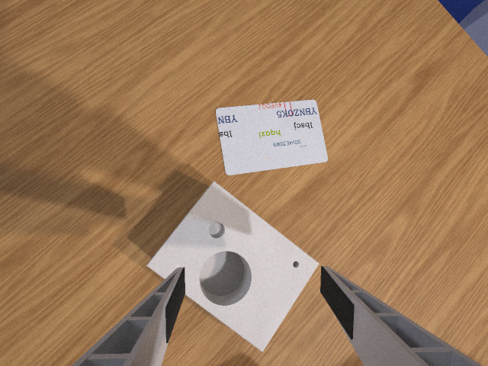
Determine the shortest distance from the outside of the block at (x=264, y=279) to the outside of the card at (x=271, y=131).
1.5 cm

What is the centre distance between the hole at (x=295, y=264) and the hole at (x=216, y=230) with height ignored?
5.7 cm

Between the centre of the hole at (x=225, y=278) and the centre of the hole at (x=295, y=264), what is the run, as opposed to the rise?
4.7 cm

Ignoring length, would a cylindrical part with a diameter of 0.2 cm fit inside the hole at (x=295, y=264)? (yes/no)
yes

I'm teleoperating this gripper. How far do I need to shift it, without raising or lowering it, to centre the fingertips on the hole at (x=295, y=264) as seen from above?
3.9 cm

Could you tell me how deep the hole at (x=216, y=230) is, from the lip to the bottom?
0.4 cm

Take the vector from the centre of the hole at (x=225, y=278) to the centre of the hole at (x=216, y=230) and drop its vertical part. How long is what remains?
3.0 cm

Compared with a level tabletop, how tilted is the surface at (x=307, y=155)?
0 deg

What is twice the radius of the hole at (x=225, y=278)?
3.3 cm

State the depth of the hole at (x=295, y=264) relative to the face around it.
0.4 cm

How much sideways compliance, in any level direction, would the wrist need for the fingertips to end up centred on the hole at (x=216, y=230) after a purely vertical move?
2.6 cm

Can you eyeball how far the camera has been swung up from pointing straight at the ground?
13 deg

